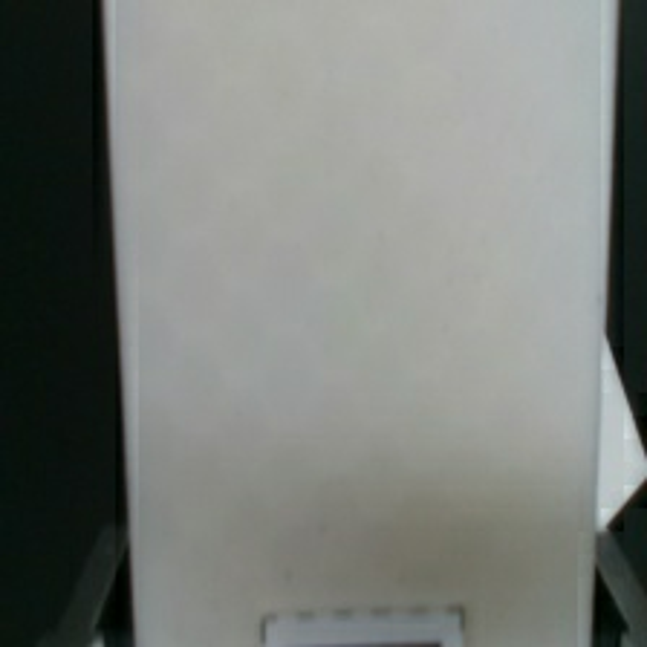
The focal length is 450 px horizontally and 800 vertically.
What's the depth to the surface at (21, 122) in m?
approx. 0.217 m
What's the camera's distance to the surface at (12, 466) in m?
approx. 0.233 m
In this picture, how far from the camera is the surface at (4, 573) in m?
approx. 0.240 m
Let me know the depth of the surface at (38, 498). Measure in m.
approx. 0.235 m
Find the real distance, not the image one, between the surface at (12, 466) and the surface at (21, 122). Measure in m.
approx. 0.098 m
